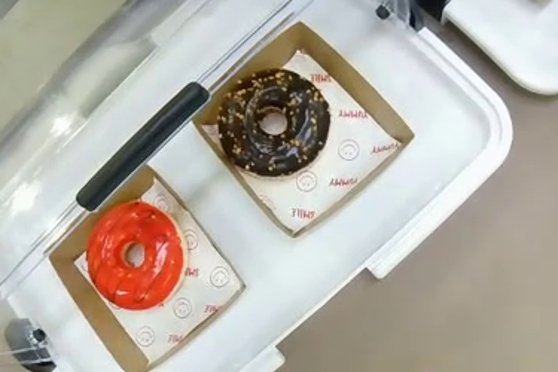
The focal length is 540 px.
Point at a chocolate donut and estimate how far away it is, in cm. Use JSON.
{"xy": [271, 93], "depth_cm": 43.9}
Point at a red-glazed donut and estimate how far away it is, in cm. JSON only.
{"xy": [142, 286], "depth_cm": 45.5}
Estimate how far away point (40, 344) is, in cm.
47.5
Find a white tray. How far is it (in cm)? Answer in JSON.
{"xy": [460, 122], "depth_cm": 41.0}
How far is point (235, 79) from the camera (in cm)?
44.9
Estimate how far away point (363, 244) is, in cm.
43.2
